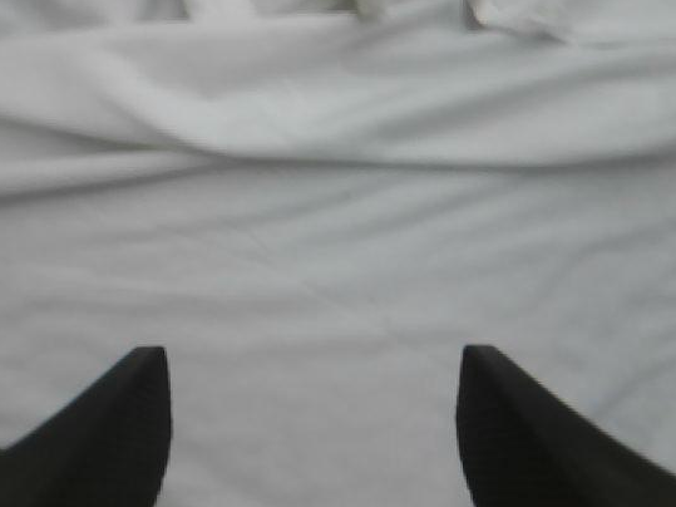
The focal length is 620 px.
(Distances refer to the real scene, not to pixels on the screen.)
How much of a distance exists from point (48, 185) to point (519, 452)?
24.8cm

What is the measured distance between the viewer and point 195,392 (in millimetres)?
287

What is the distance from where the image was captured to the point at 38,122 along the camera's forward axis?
0.28 meters

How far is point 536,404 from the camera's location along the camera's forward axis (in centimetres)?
9.5

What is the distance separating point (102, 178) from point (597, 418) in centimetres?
26.3

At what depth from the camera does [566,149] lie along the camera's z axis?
1.029 feet

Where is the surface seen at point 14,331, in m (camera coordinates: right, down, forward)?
(-0.145, 0.035, 0.276)

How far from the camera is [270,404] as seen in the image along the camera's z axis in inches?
11.36

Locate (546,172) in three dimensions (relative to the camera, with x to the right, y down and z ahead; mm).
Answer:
(103, -40, 311)

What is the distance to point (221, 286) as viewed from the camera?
0.939 feet

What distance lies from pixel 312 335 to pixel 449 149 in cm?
11.2

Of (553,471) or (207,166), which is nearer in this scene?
(553,471)

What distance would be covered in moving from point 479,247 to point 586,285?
57 millimetres

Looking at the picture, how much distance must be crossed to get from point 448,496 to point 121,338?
0.561 feet

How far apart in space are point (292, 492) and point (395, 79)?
202mm

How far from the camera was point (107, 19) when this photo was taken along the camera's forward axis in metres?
0.28

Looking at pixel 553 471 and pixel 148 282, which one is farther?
pixel 148 282

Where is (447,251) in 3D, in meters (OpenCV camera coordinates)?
(0.053, -0.001, 0.303)

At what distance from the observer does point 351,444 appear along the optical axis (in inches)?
11.64

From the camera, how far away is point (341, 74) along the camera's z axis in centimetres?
29.9
